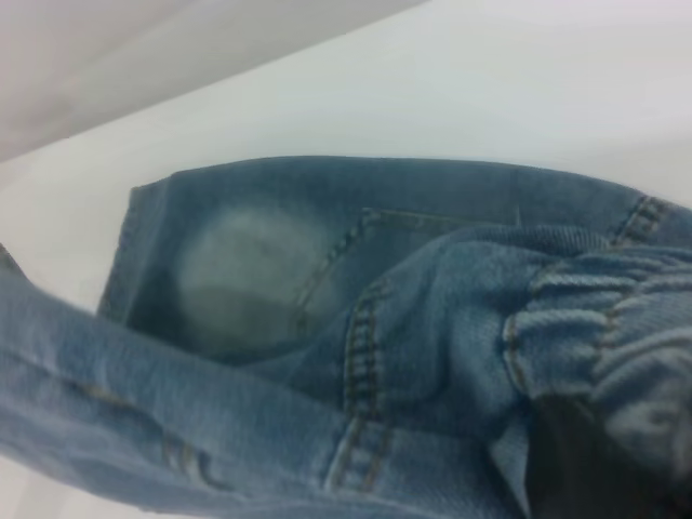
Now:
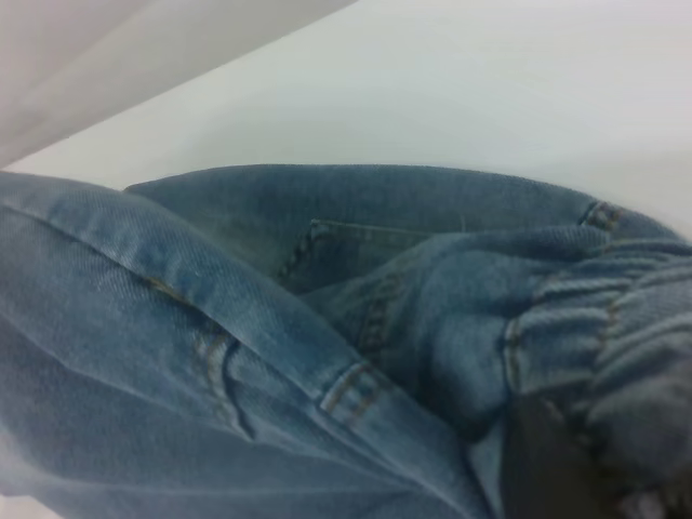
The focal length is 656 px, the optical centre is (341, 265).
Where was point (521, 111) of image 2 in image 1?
[568, 115]
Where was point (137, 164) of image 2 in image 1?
[175, 153]
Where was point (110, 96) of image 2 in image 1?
[145, 87]
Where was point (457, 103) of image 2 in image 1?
[505, 105]
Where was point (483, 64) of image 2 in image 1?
[532, 70]
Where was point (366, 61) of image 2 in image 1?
[413, 63]
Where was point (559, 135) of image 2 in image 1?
[605, 137]
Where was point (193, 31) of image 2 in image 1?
[235, 28]
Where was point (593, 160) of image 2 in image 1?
[637, 161]
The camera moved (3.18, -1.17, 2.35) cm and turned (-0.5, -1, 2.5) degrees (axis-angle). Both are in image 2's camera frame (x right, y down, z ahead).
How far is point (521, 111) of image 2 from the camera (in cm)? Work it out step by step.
Match in image 1: (568, 115)
Lens distortion: small
Without the rotation = (568, 115) rotated by (0.5, 1, -2.5) degrees = (574, 98)
Parallax in x = 574 - 521 = 53 px
Pixels from centre = 574 - 341 = 233 px
Depth = (focal length * move right - pixels from centre * move ahead) / parallax = (656 * 3.18 - 233 * 2.35) / 53 = (2086.08 - 547.55) / 53 = 1538.53 / 53 = 29.0 cm
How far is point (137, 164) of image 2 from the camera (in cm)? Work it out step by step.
Match in image 1: (175, 153)
Lens distortion: small
Without the rotation = (175, 153) rotated by (0.5, 1, -2.5) degrees = (182, 155)
Parallax in x = 182 - 137 = 45 px
Pixels from centre = 182 - 341 = -159 px
Depth = (focal length * move right - pixels from centre * move ahead) / parallax = (656 * 3.18 - (-159) * 2.35) / 45 = (2086.08 - (-373.65)) / 45 = 2459.73 / 45 = 54.7 cm
